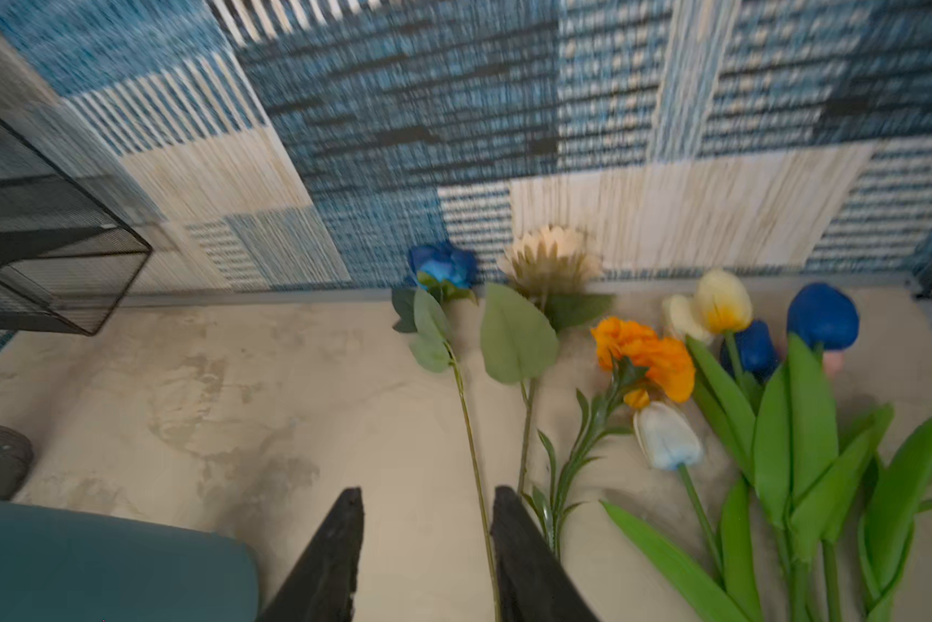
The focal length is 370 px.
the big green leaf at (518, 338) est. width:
7.3 cm
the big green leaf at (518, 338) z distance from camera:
34.1 cm
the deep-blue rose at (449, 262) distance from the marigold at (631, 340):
18.2 cm
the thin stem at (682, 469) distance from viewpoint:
24.6 cm
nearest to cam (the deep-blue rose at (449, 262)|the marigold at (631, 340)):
the marigold
